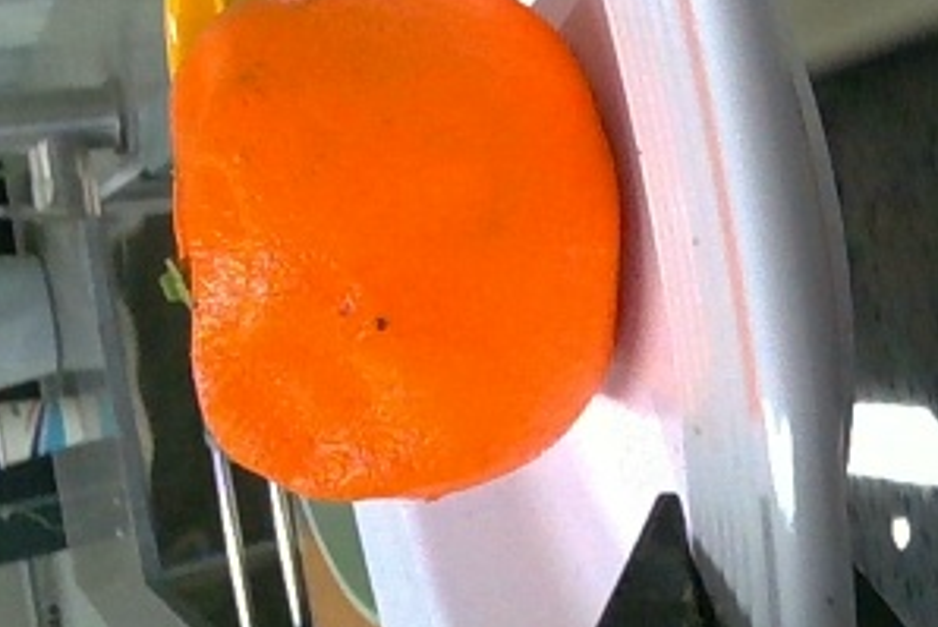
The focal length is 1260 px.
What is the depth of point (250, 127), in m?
0.13
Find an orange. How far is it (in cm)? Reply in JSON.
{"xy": [391, 187], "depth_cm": 13.2}
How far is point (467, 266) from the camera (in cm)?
13.3
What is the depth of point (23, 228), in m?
1.45
